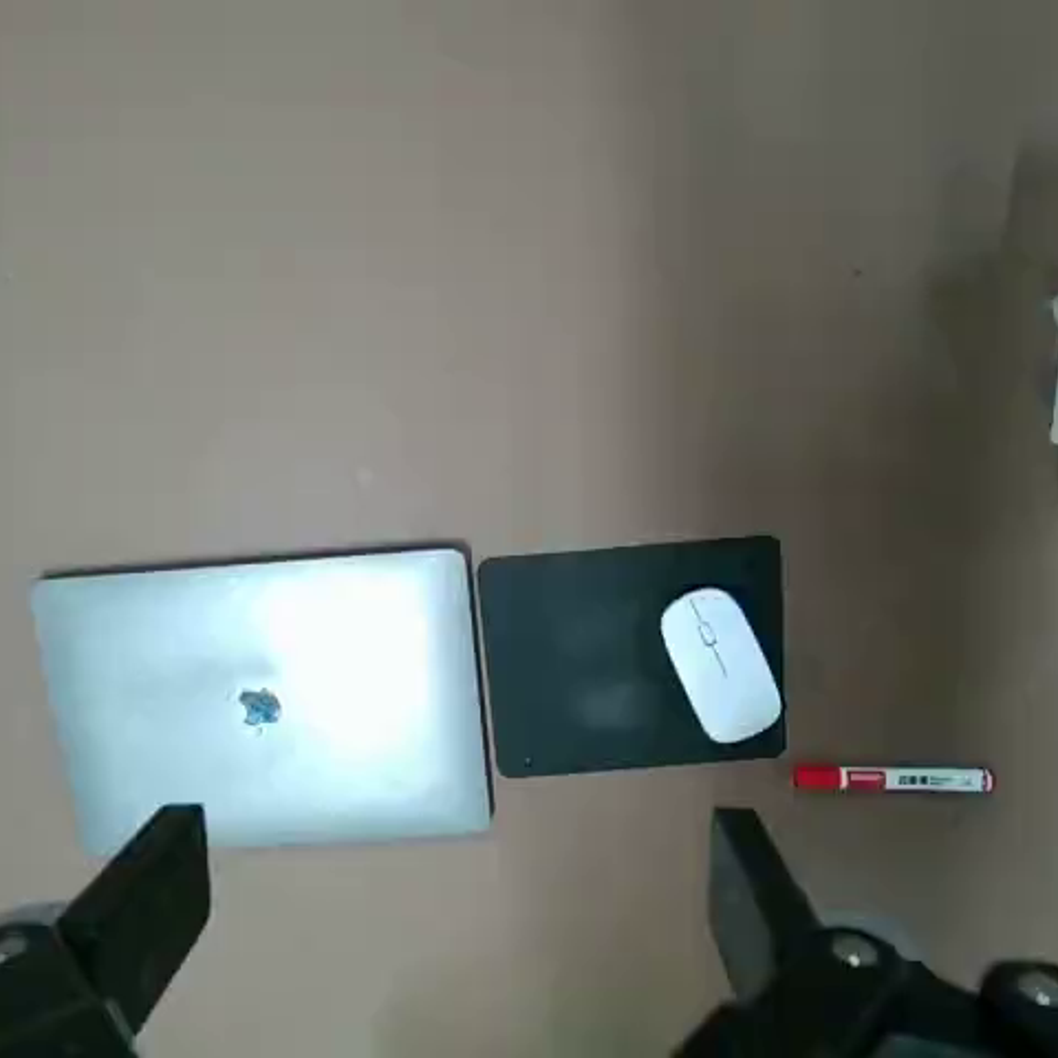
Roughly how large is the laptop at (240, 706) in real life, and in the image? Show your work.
Actual span ≈ 30.6 cm
Edge pixels: (56, 720), (480, 689)
Span in the image = sqrt((480 - 56)^2 + (720 - 689)^2) = 425 px
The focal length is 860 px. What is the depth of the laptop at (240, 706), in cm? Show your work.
Depth = focal length * actual span / span in the image = 860 * 30.6 / 425 = 61.9 cm
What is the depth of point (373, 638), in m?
0.594
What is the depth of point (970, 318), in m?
0.555
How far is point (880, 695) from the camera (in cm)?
60.5
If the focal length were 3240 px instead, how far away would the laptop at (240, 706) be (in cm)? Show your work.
Depth = focal length * actual span / span in the image = 3240 * 30.6 / 425 = 233.3 cm
